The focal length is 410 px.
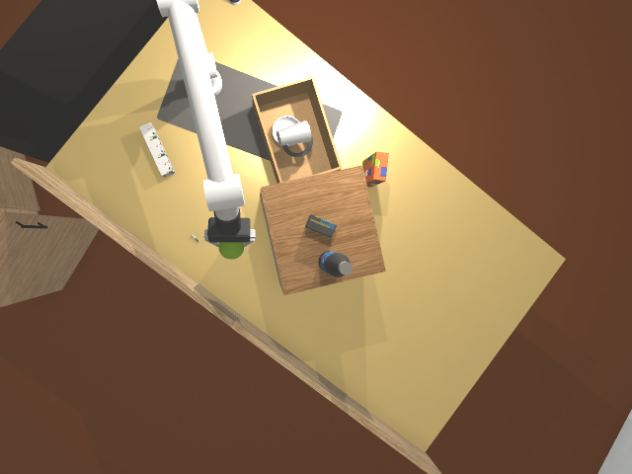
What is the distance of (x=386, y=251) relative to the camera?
143.2 cm

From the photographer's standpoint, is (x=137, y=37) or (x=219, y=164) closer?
(x=219, y=164)

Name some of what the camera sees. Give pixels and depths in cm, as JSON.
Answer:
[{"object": "bottle", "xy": [335, 264], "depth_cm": 96.9}, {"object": "cup", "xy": [294, 133], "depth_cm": 123.7}, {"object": "box", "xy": [375, 168], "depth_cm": 125.1}]

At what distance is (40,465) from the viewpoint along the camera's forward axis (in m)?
2.09

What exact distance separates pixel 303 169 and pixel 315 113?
191mm

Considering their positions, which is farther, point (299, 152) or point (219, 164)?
point (299, 152)

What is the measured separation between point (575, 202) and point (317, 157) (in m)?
1.89

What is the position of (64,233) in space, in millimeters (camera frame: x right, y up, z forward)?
(-1123, 16, 1762)

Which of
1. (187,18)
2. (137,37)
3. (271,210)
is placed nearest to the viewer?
(187,18)

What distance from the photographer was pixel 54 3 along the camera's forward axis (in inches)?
40.85

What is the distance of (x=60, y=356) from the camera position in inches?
82.65

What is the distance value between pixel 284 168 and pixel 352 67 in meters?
1.22

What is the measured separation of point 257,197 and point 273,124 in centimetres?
24.9

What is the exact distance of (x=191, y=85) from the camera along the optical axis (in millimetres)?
809

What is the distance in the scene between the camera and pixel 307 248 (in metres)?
1.14

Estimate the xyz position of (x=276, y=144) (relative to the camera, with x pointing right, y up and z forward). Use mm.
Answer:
(-133, 313, 1370)

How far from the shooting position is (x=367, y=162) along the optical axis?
1343 mm

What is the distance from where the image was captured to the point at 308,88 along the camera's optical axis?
4.422ft
